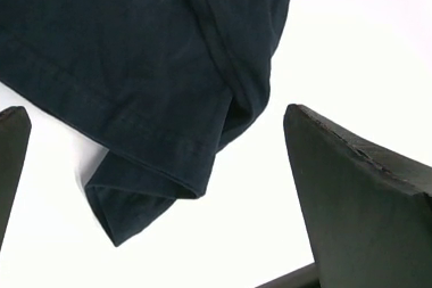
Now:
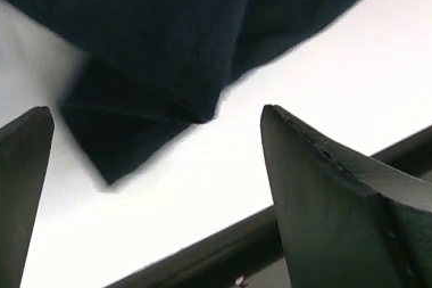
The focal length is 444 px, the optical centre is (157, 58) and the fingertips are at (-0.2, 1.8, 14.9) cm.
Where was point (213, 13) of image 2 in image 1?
[202, 131]
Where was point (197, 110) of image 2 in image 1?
[195, 190]
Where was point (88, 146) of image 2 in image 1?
[101, 214]
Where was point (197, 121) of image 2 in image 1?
[192, 197]
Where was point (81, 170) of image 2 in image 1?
[95, 231]
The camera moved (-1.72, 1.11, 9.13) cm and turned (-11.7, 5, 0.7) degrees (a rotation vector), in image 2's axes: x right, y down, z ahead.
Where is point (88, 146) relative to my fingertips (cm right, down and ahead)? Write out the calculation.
Match in image 1: (101, 214)
Lens distortion: too large to triangulate
Depth ≈ 18.5 cm
Right of the camera = (x - centre x) × depth / focal length = (88 - 157) × 18.5 / 444 = -2.9 cm
Down from the camera = (y - centre y) × depth / focal length = (146 - 58) × 18.5 / 444 = 3.7 cm
From the fingertips = (right, down, depth) - fingertips = (-2.9, 3.7, 18.5) - (-0.2, 1.8, 14.9) = (-2.7, 1.9, 3.6) cm
Between the fingers? no
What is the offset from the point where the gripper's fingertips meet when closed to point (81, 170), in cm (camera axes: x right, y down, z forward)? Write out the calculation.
Match in image 1: (95, 231)
Lens distortion: too large to triangulate
Depth ≈ 18.6 cm
Right of the camera = (x - centre x) × depth / focal length = (81 - 157) × 18.6 / 444 = -3.2 cm
Down from the camera = (y - centre y) × depth / focal length = (170 - 58) × 18.6 / 444 = 4.7 cm
From the fingertips = (right, down, depth) - fingertips = (-3.2, 4.7, 18.6) - (-0.2, 1.8, 14.9) = (-3.0, 2.9, 3.7) cm
Between the fingers? no
